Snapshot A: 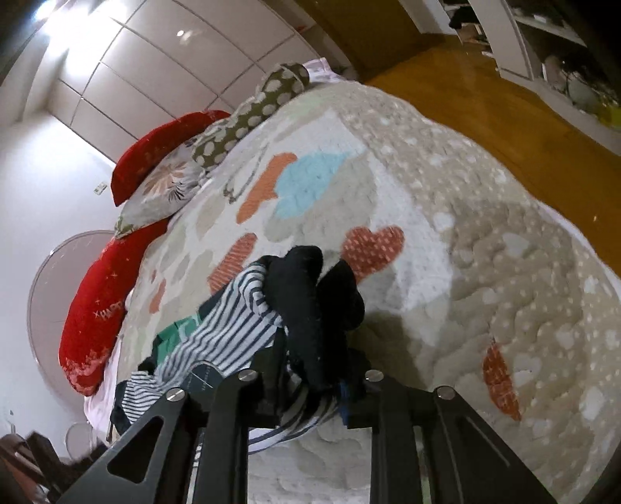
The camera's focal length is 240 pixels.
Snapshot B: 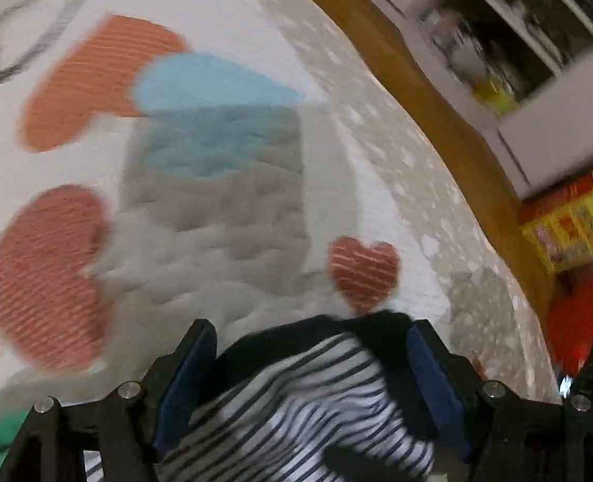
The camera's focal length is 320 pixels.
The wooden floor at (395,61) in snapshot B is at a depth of 107.7 cm.
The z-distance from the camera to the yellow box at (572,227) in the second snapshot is 80.7 cm.
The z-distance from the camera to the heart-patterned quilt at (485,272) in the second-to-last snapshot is 9.6 cm.
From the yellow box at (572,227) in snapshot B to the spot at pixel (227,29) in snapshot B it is 118.1 cm.
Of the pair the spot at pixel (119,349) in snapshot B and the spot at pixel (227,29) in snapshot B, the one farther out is the spot at pixel (227,29) in snapshot B.
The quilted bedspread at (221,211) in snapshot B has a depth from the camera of 15.0 cm.
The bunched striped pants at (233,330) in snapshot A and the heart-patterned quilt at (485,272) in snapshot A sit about 15.8 cm from each other.
